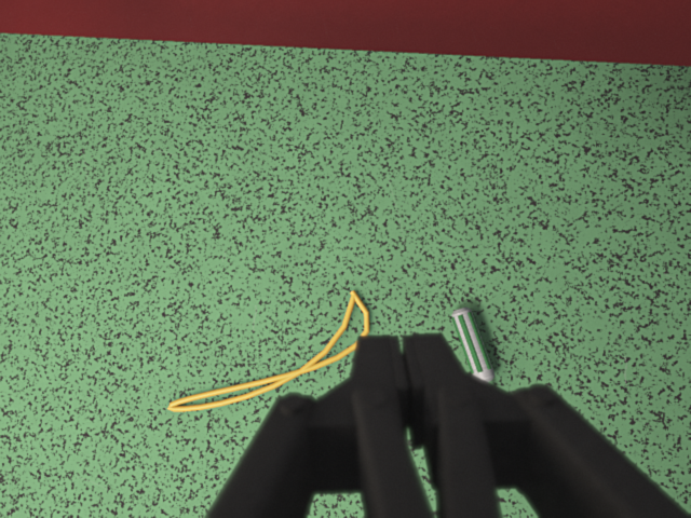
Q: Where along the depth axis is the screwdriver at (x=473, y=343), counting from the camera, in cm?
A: About 36.1 centimetres.
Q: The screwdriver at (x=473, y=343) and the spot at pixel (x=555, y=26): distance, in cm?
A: roughly 144.8 centimetres
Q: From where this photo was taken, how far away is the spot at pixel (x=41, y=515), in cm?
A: I'd estimate 40.0 centimetres.
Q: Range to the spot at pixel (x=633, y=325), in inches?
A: It's roughly 14.4 inches from the lens.
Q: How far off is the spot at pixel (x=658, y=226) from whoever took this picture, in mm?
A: Roughly 377 millimetres.
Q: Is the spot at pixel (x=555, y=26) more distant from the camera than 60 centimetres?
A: yep
